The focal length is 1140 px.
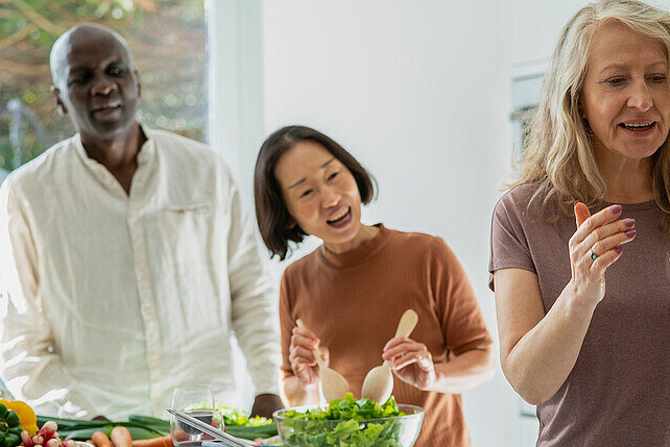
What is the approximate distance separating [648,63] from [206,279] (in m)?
1.72

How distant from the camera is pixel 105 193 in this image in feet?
11.0

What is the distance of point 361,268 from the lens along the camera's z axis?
109 inches

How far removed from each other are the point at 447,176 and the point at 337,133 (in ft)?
1.71

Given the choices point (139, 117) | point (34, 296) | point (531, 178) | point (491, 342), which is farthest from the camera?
point (139, 117)

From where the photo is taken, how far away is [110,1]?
433 centimetres

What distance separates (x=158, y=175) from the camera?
3.37 m

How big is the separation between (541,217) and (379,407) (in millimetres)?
449

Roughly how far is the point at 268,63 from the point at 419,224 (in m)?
0.88

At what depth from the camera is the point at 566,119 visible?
203cm

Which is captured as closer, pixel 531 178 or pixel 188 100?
pixel 531 178

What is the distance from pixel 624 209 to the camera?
2030 mm

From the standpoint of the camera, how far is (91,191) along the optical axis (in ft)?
10.9

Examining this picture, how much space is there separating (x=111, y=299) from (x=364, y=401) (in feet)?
4.58

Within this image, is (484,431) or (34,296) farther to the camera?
(484,431)

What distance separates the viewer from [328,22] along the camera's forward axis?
4.43 m

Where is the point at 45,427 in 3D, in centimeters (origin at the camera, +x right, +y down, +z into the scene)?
(-54, 38, 217)

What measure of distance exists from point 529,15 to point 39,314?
7.61 feet

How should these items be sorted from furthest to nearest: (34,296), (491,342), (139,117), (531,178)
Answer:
(139,117)
(34,296)
(491,342)
(531,178)

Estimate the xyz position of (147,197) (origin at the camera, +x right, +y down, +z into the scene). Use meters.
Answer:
(-0.54, -0.08, 3.35)

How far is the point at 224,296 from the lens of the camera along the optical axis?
3.38 m

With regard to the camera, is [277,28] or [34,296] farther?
[277,28]

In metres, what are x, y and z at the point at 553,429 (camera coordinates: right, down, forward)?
(0.39, 0.37, 2.01)
